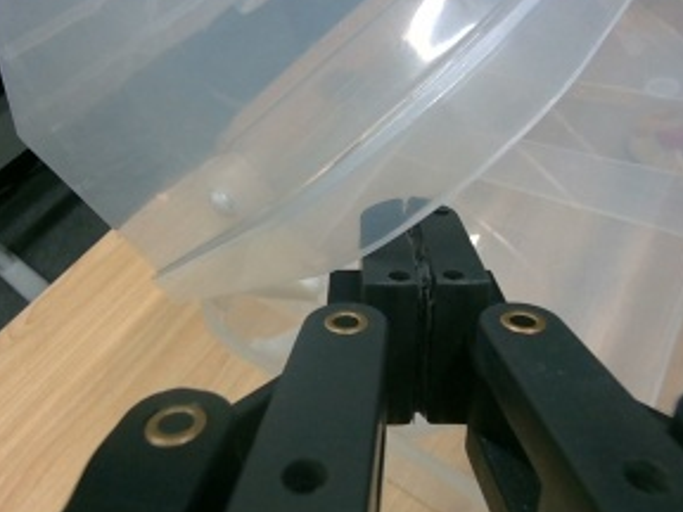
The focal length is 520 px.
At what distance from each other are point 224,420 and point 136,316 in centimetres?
33.4

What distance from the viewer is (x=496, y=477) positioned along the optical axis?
7.3 cm

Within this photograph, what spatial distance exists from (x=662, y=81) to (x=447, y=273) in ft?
1.26

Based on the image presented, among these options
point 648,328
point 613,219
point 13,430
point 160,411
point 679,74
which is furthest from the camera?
point 679,74

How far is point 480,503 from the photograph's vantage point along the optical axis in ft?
0.76

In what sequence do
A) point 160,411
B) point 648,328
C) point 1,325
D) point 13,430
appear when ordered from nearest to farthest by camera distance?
point 160,411
point 648,328
point 13,430
point 1,325

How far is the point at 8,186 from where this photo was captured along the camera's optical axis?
6.054 ft

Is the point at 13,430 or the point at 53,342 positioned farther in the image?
the point at 53,342

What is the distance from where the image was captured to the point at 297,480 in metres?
0.05

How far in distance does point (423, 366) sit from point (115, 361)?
308 millimetres

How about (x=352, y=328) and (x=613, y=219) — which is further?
(x=613, y=219)

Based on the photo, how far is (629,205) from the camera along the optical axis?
30.5cm

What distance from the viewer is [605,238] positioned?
0.963 feet

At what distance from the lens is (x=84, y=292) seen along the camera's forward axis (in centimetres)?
39.8

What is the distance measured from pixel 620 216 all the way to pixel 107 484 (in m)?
0.32

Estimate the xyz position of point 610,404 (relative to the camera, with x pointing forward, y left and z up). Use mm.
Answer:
(58, -31, -17)

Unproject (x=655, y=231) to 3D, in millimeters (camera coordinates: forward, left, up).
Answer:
(294, -185, 15)

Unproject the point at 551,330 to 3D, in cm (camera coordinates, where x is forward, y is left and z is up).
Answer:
(7.3, -3.0, -1.1)

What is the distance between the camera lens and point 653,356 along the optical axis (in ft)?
0.82

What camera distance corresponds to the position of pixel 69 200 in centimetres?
172.1

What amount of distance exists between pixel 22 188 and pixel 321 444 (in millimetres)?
2133
